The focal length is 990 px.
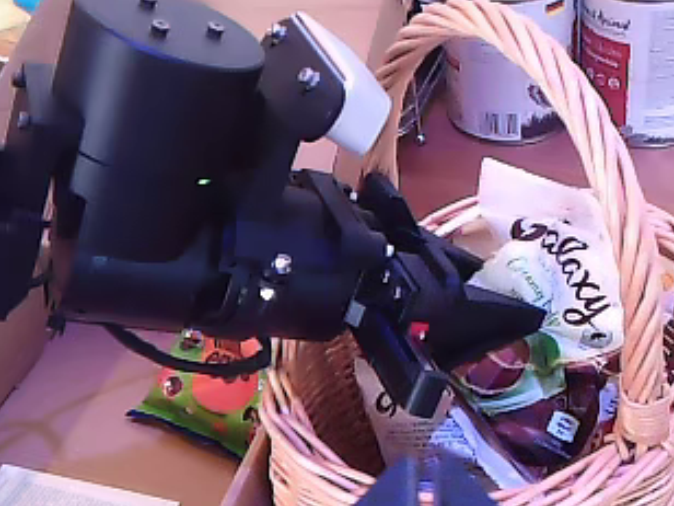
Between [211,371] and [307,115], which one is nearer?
[307,115]

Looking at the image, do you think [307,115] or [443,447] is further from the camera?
[443,447]

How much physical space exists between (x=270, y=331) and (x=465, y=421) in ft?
0.310

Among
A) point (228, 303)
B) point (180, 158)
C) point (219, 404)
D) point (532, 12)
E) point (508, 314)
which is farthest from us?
point (532, 12)

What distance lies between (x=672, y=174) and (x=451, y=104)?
0.582 ft

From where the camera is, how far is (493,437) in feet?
1.333

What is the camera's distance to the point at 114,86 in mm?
300

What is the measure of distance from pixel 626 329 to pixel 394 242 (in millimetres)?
117

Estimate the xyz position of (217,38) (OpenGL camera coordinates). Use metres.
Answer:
(-0.038, 0.069, -0.323)

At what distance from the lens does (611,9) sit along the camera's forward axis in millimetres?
658

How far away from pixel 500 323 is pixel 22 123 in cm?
19.3

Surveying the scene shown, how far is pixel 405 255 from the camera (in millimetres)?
382

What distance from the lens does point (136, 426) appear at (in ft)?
1.841

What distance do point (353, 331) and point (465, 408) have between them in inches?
2.65

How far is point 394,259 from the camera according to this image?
377 millimetres

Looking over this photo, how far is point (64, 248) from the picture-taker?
33.1 centimetres

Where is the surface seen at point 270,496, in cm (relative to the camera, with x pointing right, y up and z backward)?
(-3.1, -11.4, -46.7)

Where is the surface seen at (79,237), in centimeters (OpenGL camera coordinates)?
(-8.2, 0.5, -32.4)

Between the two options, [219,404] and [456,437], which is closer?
[456,437]

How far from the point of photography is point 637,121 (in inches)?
27.66

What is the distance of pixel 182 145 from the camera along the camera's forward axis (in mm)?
311

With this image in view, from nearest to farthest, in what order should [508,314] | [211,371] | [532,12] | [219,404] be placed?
[508,314]
[211,371]
[219,404]
[532,12]

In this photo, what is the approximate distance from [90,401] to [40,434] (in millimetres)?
32
